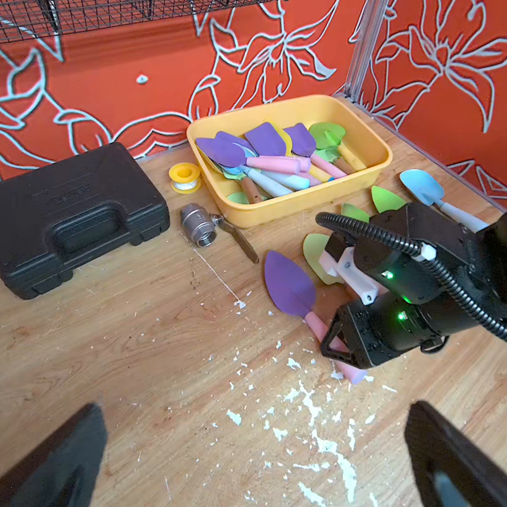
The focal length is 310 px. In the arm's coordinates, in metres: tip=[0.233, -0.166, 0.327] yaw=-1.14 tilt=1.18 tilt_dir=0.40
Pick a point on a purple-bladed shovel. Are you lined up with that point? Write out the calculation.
Purple-bladed shovel: at (289, 285)
Where the gripper would land if lowered vertically: (234, 497)
Offset right in the picture ≈ 0.075 m
Offset up in the picture ≈ 0.243 m
Picture right, in the arm's axes = (cos(yaw), sin(yaw)) = (cos(-1.14), sin(-1.14)) = (0.418, -0.909)
Picture up, in the arm's axes = (-sin(yaw), cos(yaw)) = (0.909, 0.418)
Move = offset right × picture right + offset up × picture up = 0.075 × (0.418, -0.909) + 0.243 × (0.909, 0.418) = (0.252, 0.033) m
Goal = tip + move = (0.233, -0.166) + (0.252, 0.033) = (0.485, -0.133) m
Distance to move = √(0.252² + 0.033²) = 0.254 m
Lined up (within 0.02 m)? 0.254 ≥ 0.02, so no
